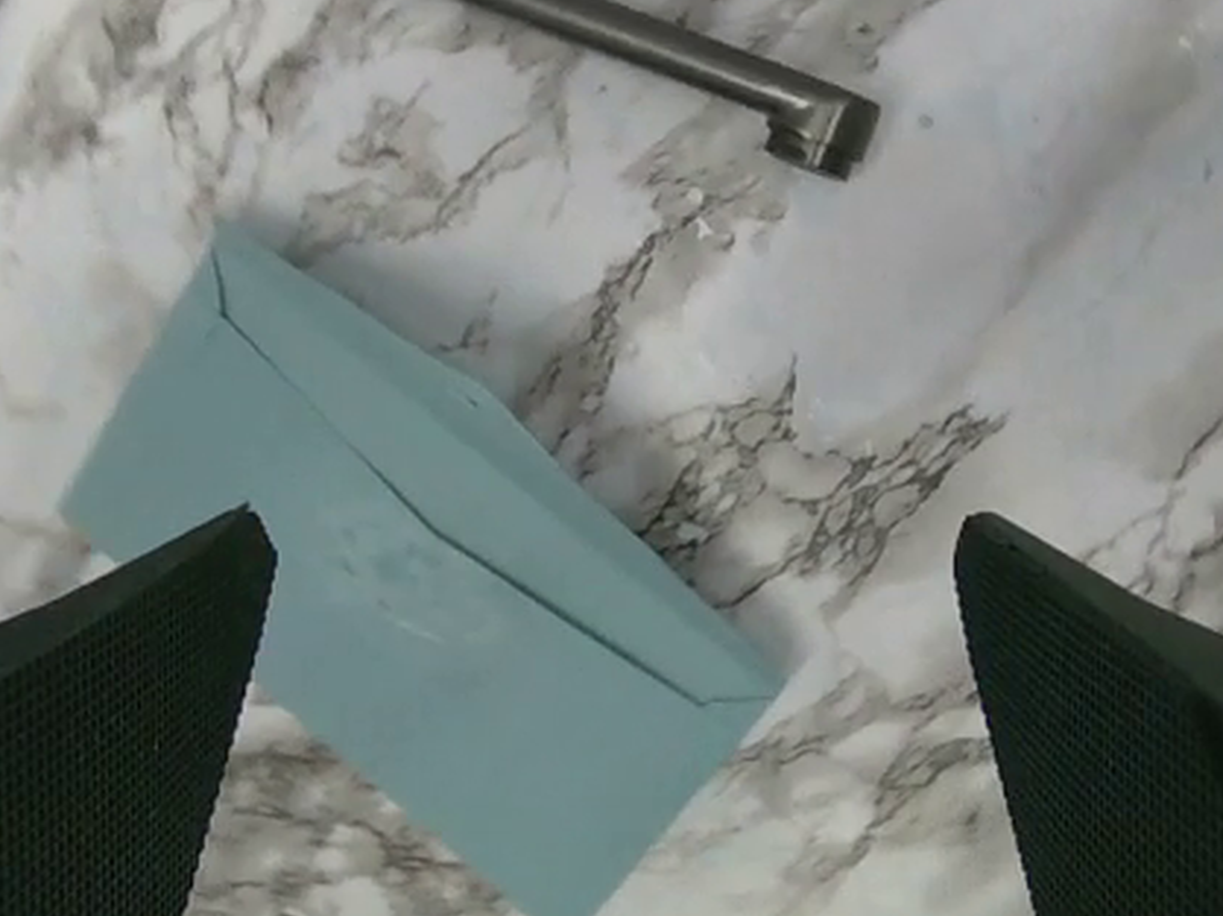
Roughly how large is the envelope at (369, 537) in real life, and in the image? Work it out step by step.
Actual size: about 21.8 cm
Edge pixels: (153, 351), (682, 805)
Size in the image = sqrt((682 - 153)^2 + (805 - 351)^2) = 697 px
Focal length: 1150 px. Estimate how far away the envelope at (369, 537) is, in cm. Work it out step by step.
Distance = focal length * actual size / size in the image = 1150 * 21.8 / 697 = 36.0 cm
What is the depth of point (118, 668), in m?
0.107
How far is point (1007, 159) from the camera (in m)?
0.299
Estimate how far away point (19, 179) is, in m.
0.373
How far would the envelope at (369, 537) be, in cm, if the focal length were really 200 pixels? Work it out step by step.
Distance = focal length * actual size / size in the image = 200 * 21.8 / 697 = 6.3 cm
